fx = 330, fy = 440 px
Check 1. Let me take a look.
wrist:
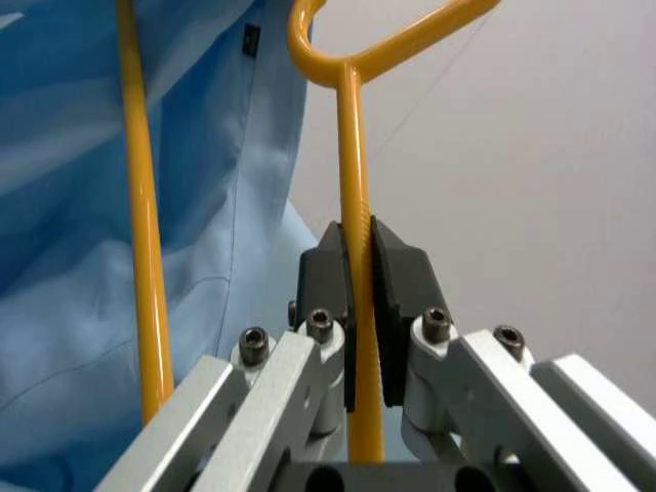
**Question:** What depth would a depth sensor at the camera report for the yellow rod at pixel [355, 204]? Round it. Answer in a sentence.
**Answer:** I'd say 14 cm.

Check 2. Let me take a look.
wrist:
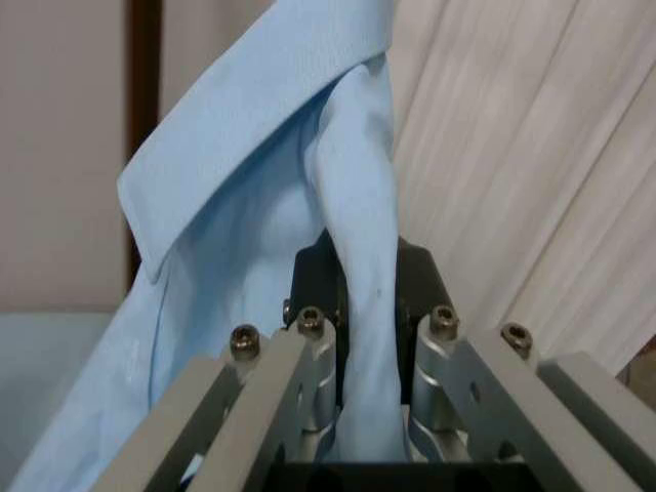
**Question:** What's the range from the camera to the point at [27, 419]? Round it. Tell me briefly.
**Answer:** 56 cm.

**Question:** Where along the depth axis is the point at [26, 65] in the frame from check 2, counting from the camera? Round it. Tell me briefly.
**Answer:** 44 cm.

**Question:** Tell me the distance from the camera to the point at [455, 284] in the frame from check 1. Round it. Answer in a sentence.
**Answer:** I'd say 57 cm.

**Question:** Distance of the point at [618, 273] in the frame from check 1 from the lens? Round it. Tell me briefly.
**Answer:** 53 cm or so.

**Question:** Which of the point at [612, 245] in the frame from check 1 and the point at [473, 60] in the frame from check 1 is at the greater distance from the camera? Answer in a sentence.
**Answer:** My answer is the point at [473, 60] in the frame from check 1.

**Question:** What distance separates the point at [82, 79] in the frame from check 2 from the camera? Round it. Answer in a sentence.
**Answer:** It's roughly 47 cm from the lens.

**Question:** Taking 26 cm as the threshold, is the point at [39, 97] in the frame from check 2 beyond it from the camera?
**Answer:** Yes.

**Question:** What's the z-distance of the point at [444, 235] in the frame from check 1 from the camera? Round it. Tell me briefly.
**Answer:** 59 cm, roughly.

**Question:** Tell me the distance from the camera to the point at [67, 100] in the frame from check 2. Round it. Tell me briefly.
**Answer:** Roughly 47 cm.

